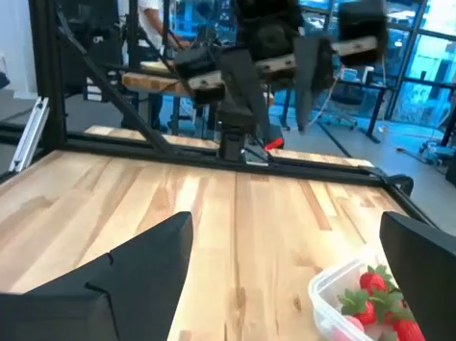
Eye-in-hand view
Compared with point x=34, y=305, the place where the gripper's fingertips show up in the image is higher.
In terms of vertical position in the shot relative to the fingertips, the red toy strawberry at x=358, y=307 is further down.
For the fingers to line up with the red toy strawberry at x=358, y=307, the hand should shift 8.9 cm right.
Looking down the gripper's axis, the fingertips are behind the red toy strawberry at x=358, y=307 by 16.7 cm.
